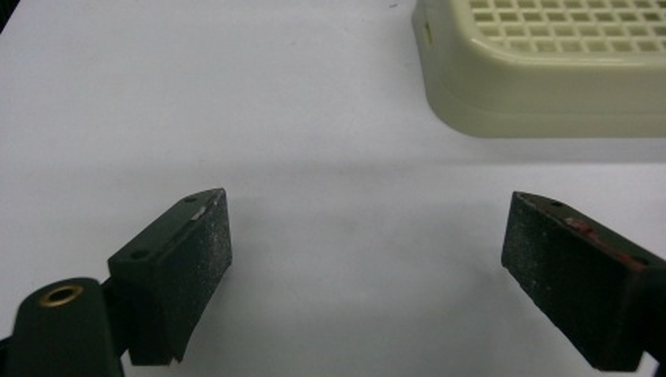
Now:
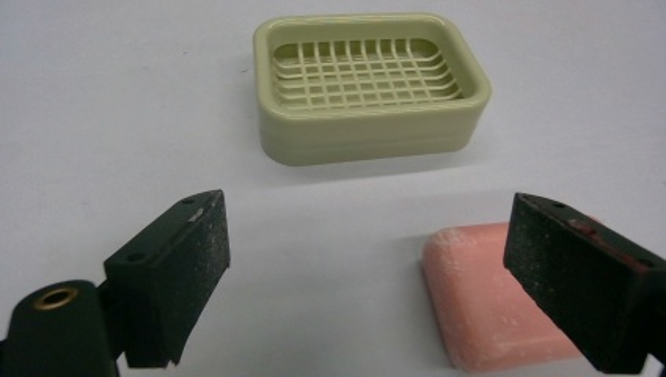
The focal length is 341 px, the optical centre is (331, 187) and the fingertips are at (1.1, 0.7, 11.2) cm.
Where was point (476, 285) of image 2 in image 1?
out of view
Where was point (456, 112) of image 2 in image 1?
out of view
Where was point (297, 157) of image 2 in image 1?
[489, 125]
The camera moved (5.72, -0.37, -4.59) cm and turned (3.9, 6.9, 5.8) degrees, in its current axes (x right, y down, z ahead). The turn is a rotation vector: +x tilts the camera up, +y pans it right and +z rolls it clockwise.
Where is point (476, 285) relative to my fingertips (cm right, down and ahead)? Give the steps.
Match in image 1: out of view, so can't triangulate
Estimated depth: about 12.6 cm
Right of the camera = (x - centre x) * depth / focal length = (476 - 331) * 12.6 / 341 = 5.4 cm
Down from the camera = (y - centre y) * depth / focal length = (285 - 187) * 12.6 / 341 = 3.6 cm
From the fingertips = (right, down, depth) - fingertips = (5.4, 3.6, 12.6) - (1.1, 0.7, 11.2) = (4.3, 2.9, 1.4) cm
If I closed now, would that point be between the fingertips? no
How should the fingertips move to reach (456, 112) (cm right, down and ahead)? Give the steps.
Match in image 1: out of view, so can't triangulate
Estimated depth: about 16.9 cm
Right of the camera = (x - centre x) * depth / focal length = (456 - 331) * 16.9 / 341 = 6.2 cm
Down from the camera = (y - centre y) * depth / focal length = (112 - 187) * 16.9 / 341 = -3.7 cm
From the fingertips = (right, down, depth) - fingertips = (6.2, -3.7, 16.9) - (1.1, 0.7, 11.2) = (5.1, -4.4, 5.7) cm
If I closed now, would that point be between the fingertips? no
